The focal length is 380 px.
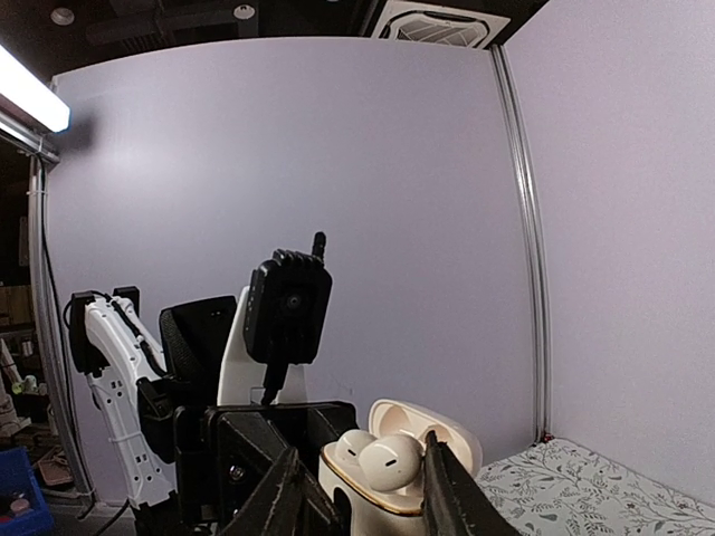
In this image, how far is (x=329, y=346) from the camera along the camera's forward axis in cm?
69.7

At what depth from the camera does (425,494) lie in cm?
8.7

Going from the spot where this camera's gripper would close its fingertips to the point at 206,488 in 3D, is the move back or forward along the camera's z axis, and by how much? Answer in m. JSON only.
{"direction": "forward", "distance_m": 0.059}

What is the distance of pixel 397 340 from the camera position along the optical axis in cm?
72.6

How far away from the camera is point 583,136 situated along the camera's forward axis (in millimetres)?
613

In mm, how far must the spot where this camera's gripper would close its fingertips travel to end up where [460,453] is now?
29

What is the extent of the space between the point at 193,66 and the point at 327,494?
791mm

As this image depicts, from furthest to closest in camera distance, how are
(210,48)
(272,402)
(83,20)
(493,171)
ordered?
1. (83,20)
2. (493,171)
3. (210,48)
4. (272,402)

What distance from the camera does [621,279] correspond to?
0.567 meters

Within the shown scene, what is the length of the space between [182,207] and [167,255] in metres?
0.092

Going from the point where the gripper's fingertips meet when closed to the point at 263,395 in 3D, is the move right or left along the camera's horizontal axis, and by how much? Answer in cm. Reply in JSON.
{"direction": "left", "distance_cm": 5.2}

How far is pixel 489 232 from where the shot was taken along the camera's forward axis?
77.8cm

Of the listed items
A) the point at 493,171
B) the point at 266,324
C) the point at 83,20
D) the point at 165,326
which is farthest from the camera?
the point at 83,20

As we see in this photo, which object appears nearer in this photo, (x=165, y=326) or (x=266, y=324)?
(x=266, y=324)

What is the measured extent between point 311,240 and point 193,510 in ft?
1.879

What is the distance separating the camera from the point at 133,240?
2.036 feet

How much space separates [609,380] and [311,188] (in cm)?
68.1

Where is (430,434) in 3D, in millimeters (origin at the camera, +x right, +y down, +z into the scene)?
(21, 49, 103)

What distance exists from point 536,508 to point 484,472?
0.537 ft

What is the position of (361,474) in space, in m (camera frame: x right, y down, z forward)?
(0.001, 0.062, 0.101)

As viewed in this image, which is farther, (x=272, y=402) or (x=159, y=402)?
(x=159, y=402)

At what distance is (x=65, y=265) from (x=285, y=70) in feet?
1.913

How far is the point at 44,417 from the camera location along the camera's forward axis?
88.1 centimetres

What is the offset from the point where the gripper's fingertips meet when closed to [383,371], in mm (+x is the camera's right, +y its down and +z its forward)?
(47, 151, 625)

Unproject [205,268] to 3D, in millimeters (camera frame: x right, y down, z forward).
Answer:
(-278, 5, 650)

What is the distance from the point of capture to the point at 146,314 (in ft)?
2.039

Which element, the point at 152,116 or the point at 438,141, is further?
the point at 438,141
